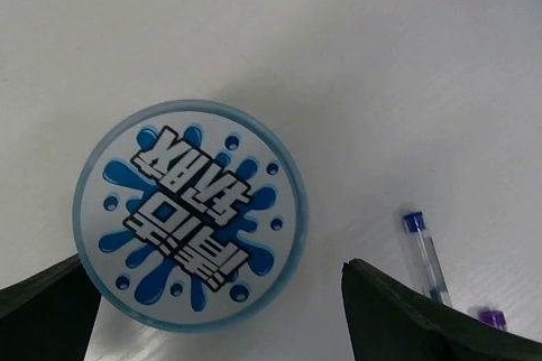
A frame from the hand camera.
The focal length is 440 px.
[INFO] L/R of the blue pen at pixel (433,286) w.r.t. gripper: Right.
[INFO] the blue pen at pixel (433,286) approach depth from fingertips: 0.7 in.
